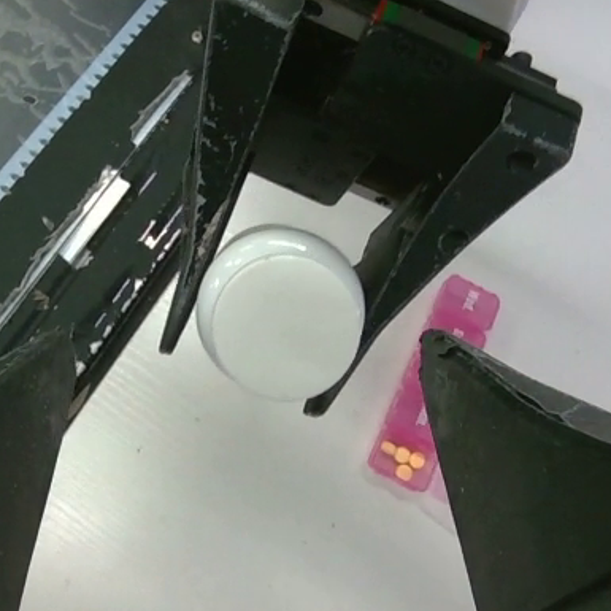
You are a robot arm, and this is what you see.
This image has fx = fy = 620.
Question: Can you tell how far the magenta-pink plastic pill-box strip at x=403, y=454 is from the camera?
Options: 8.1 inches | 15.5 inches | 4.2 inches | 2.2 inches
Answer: 15.5 inches

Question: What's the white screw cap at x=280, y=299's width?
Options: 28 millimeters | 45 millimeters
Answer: 45 millimeters

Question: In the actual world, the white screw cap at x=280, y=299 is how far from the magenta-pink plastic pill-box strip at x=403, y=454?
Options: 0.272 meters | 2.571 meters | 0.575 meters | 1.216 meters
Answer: 0.272 meters

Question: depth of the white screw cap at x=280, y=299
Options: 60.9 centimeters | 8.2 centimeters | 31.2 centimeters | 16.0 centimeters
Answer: 16.0 centimeters

